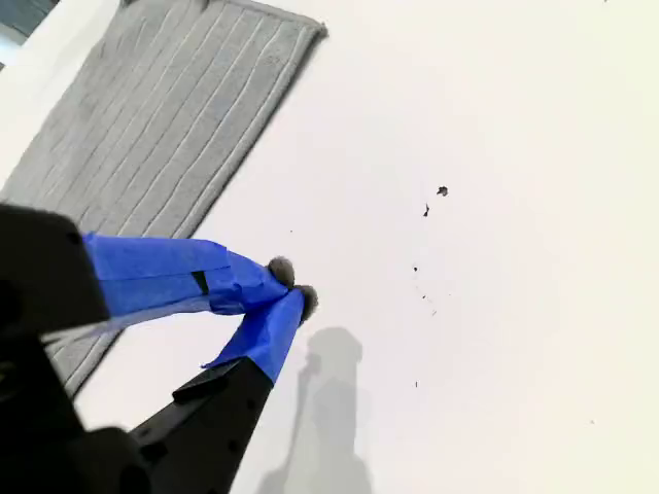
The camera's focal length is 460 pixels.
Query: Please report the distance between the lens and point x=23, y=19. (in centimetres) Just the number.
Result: 160.1
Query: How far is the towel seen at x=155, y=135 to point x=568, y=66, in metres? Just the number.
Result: 0.237
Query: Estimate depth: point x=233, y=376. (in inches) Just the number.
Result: 3.8
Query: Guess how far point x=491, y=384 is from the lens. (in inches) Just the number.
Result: 5.1
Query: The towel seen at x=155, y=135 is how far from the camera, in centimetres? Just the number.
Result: 29.6
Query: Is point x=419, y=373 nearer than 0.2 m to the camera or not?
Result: Yes
